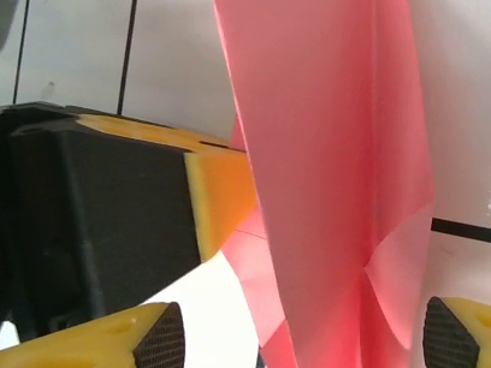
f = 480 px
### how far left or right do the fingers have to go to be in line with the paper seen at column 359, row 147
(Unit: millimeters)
right: 18

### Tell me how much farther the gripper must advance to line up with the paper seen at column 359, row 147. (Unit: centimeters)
6.6

